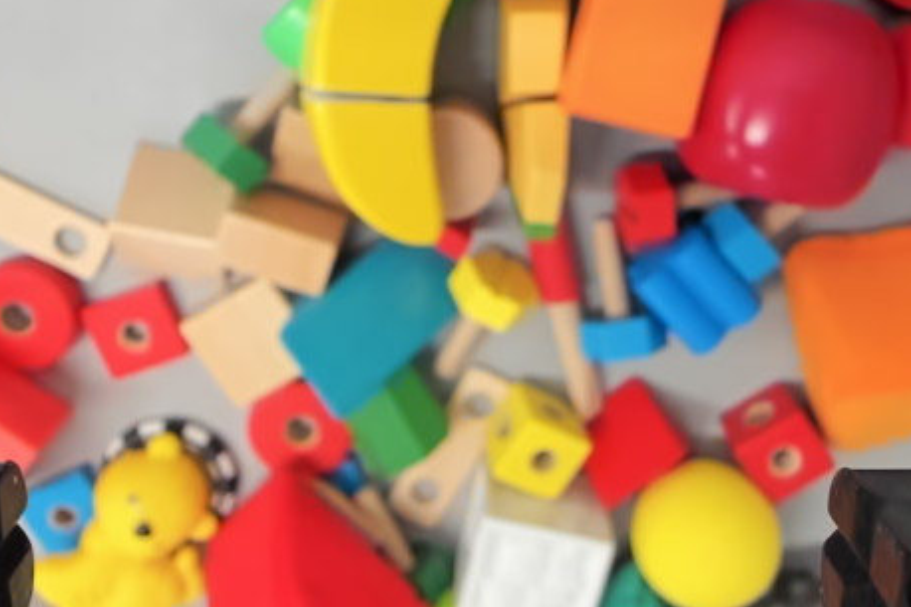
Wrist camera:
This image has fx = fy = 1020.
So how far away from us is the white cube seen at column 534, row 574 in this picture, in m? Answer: about 0.415 meters
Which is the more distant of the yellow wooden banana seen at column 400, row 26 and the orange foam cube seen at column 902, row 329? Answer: the orange foam cube
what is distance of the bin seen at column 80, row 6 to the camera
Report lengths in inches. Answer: about 16.0 inches
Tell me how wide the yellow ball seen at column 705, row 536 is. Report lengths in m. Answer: about 0.058 meters
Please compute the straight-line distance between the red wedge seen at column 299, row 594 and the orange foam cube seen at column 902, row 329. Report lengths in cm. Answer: about 25.4 centimeters
